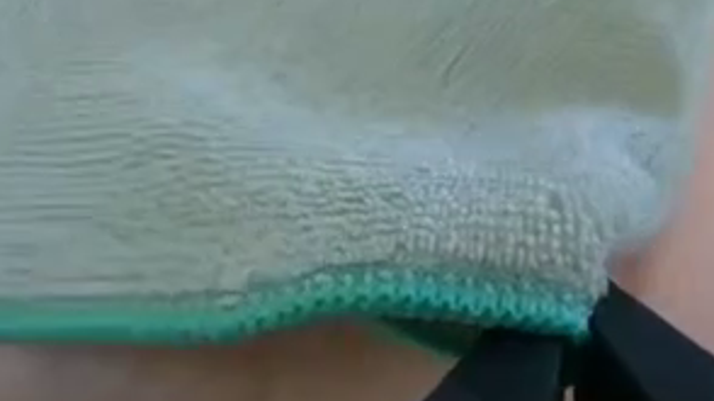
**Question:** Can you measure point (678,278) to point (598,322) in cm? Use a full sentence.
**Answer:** The straight-line distance between point (678,278) and point (598,322) is 5.7 cm.

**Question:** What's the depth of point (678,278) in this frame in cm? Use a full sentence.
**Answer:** Measured from the camera, point (678,278) is 13.4 cm away.

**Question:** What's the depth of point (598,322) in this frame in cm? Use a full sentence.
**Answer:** The scene depth at point (598,322) is 8.6 cm.

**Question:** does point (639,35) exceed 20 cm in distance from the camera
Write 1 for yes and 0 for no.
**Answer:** 0

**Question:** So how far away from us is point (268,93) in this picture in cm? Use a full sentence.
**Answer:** The camera is separated from point (268,93) by 13.1 cm.

